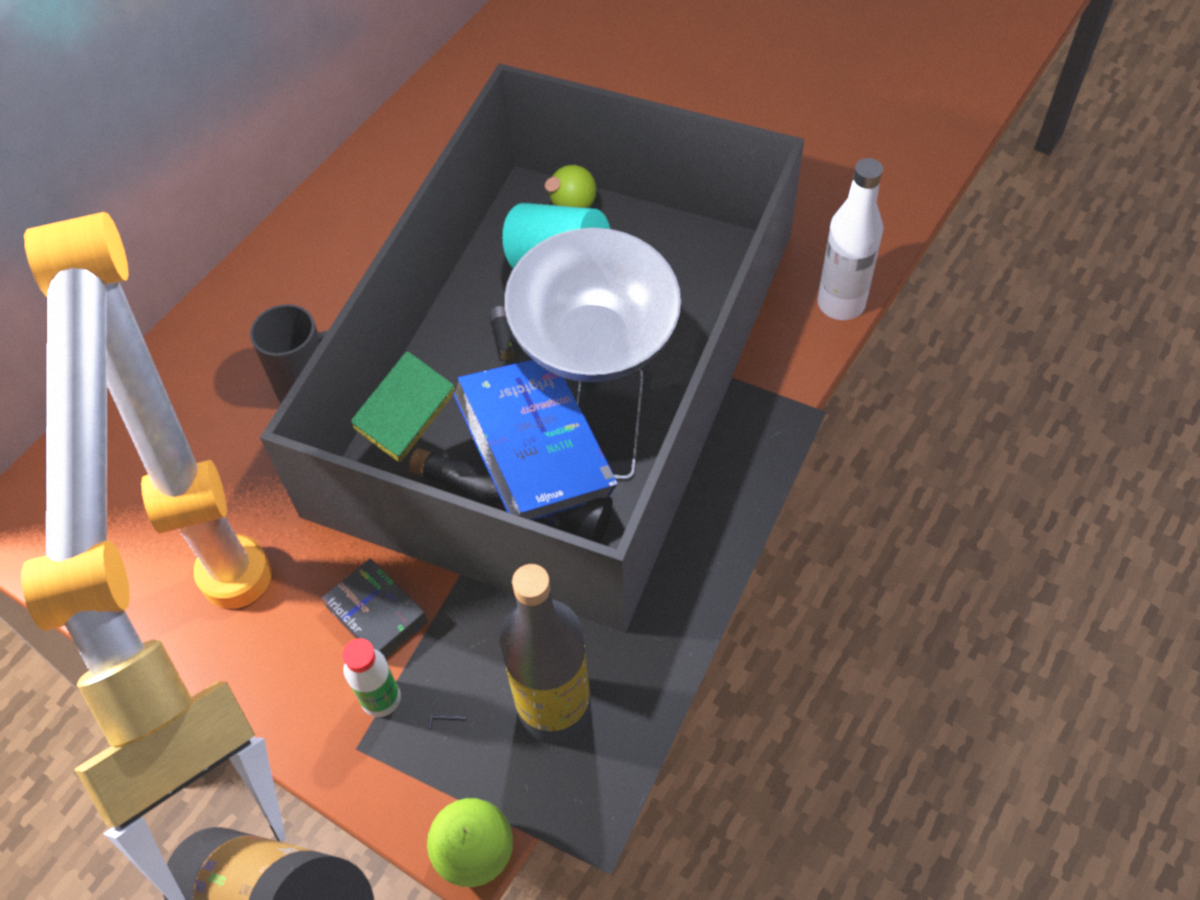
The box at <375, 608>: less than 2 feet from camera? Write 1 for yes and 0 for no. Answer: 0
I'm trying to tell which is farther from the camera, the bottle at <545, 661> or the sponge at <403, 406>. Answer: sponge
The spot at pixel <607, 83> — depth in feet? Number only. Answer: 6
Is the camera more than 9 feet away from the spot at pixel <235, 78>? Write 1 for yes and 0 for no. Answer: 0
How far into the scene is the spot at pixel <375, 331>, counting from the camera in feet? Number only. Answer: 5
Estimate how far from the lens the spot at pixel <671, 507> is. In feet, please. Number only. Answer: 4
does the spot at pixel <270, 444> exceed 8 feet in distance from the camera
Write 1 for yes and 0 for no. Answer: 0
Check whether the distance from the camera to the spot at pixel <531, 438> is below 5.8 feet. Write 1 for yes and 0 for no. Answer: 1
